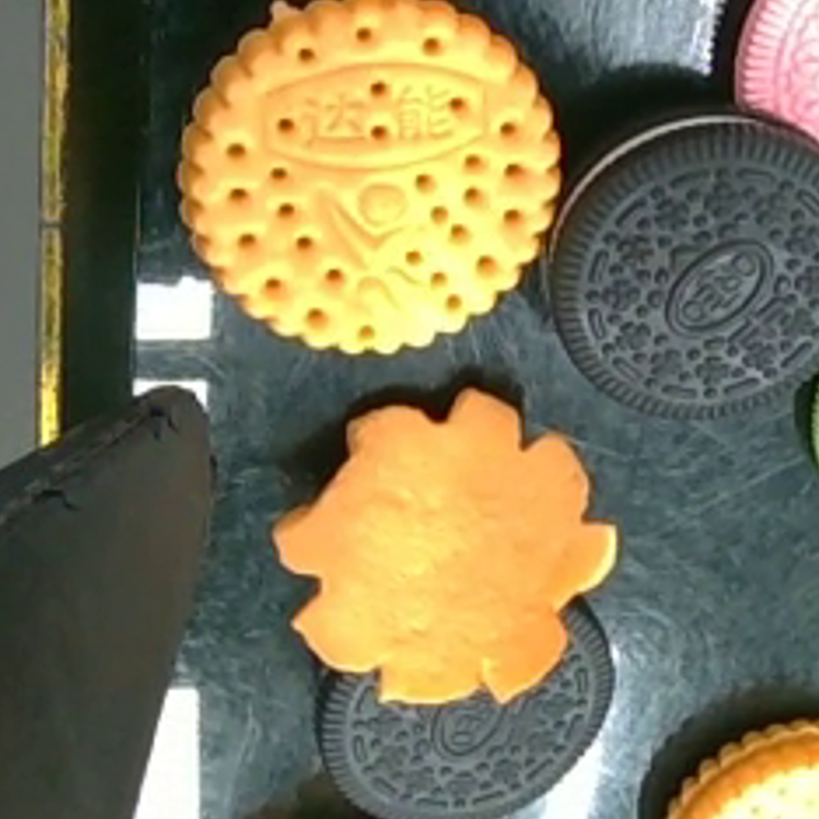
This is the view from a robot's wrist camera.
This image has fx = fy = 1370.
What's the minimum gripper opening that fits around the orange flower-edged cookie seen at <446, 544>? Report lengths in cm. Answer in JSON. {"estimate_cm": 3.8}
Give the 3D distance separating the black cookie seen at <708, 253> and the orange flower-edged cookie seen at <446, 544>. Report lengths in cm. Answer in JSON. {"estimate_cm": 5.4}
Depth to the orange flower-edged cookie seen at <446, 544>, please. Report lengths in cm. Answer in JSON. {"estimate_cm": 18.8}
